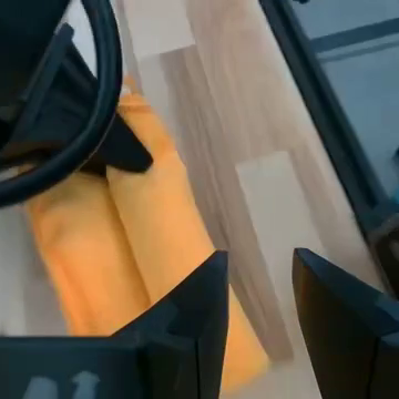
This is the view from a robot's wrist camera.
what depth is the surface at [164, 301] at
72 mm

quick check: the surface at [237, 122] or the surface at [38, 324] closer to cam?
the surface at [38, 324]

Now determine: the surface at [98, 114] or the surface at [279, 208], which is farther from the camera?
the surface at [279, 208]

